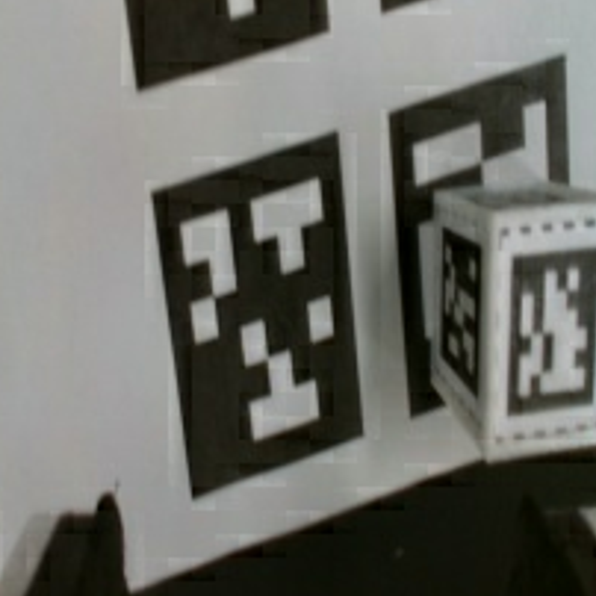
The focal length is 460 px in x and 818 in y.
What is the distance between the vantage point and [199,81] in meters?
0.114

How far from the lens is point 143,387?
12.1cm

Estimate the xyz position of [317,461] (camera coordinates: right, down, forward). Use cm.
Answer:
(0.5, 2.5, 12.9)

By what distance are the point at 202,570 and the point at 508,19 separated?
11.6 cm

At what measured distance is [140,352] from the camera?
0.393 feet

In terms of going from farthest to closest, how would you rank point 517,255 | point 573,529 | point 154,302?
point 154,302
point 517,255
point 573,529

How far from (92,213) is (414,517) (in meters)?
0.098

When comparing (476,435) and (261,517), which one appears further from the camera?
(261,517)

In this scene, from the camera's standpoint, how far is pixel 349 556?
13.3 cm

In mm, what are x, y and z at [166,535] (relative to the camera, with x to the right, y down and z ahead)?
(-36, 36, 126)

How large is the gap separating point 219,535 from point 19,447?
53 millimetres

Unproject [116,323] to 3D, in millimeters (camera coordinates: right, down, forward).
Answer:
(-46, 4, 118)

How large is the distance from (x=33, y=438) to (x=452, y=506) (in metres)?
0.114

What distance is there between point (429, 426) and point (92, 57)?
10.3 centimetres

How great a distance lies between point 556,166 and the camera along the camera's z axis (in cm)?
12.7

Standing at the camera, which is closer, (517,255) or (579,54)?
(517,255)

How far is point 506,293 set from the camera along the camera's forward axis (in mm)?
98

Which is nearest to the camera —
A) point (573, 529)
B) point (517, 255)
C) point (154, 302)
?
point (573, 529)

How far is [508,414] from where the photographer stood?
0.101 metres

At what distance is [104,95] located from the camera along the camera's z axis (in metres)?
0.112

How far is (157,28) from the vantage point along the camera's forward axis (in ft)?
0.366

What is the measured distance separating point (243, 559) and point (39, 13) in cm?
9.3
